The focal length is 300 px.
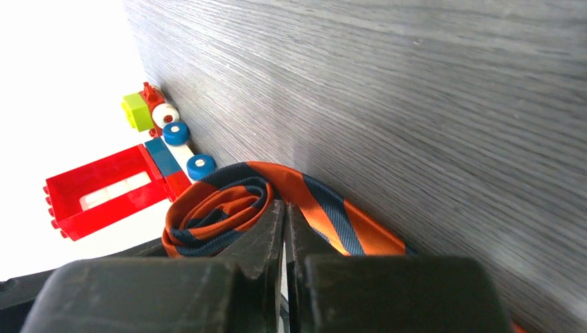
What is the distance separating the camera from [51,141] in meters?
0.44

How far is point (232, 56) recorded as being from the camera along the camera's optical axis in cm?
17.7

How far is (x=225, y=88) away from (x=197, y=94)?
0.217 ft

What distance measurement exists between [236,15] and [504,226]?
0.15m

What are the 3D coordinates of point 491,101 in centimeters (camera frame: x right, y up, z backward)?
(5.0, 1.7, -7.3)

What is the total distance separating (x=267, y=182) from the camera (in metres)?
0.15

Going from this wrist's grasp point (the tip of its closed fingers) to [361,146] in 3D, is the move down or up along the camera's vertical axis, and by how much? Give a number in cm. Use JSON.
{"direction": "up", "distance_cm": 2.8}

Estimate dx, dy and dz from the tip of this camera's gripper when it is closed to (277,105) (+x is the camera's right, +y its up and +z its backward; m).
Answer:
(-0.004, 0.052, -0.008)

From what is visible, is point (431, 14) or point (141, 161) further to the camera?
point (141, 161)

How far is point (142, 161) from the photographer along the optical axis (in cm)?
32.9

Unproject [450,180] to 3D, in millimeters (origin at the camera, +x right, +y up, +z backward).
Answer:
(49, -3, -91)

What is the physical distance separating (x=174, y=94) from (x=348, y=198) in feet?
0.83

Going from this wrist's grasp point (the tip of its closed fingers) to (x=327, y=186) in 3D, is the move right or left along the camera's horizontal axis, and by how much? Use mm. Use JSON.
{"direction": "right", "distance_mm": 21}

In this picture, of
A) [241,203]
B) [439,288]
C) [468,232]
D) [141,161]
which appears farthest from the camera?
[141,161]

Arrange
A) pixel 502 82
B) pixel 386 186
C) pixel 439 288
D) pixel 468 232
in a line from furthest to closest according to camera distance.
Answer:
1. pixel 386 186
2. pixel 468 232
3. pixel 502 82
4. pixel 439 288

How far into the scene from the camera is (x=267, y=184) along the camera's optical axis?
0.477 ft

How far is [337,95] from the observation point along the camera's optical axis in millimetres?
117

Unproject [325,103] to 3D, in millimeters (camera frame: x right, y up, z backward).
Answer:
(15, 28, -125)

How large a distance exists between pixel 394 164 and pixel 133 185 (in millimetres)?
290

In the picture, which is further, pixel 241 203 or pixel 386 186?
pixel 241 203

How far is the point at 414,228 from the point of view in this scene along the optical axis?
0.11 meters

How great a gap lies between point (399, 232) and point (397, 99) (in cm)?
5.4

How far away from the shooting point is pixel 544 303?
0.08m

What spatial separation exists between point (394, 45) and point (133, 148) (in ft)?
1.03

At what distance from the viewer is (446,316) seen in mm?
30

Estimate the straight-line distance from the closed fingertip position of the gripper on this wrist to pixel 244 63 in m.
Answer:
0.08

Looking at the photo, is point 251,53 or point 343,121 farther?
point 251,53
